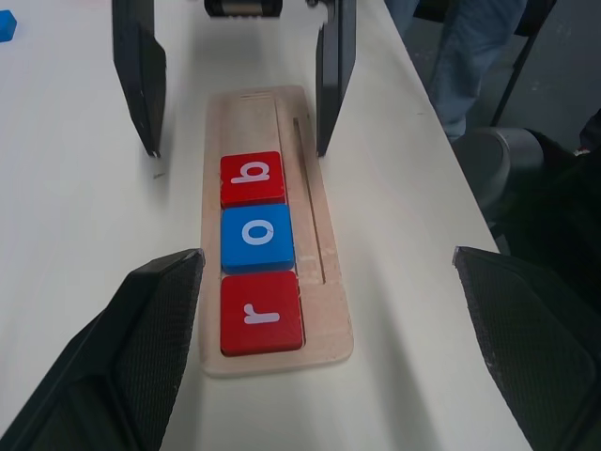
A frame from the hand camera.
farther from camera: the spot at pixel <536, 195> than the pale wooden tray at <324, 281>?
Yes.
farther from camera: the spot at pixel <273, 412> than the spot at pixel <408, 267>?
No.
farther from camera: the spot at pixel <285, 242> than the spot at pixel <585, 415>?
Yes.
